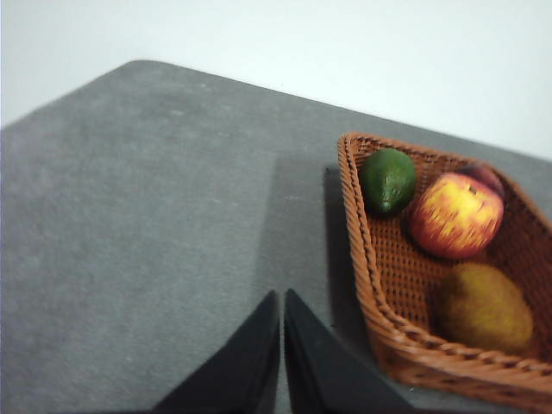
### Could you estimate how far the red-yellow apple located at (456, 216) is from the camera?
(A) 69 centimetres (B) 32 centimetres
B

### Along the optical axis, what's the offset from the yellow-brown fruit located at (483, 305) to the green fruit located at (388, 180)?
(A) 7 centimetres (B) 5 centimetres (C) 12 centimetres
C

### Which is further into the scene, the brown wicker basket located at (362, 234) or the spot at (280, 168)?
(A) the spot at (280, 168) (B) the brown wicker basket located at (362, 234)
A

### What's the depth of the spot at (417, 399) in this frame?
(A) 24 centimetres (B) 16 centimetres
A

